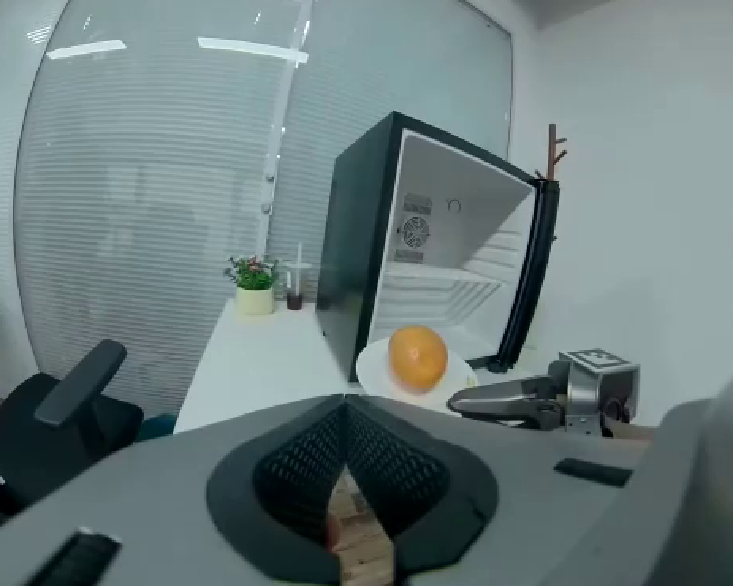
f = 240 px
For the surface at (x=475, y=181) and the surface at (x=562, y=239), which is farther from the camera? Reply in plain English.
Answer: My answer is the surface at (x=562, y=239).
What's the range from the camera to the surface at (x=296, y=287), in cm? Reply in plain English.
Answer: Roughly 76.8 cm.
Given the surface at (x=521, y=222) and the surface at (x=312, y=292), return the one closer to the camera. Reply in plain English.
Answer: The surface at (x=521, y=222) is closest.
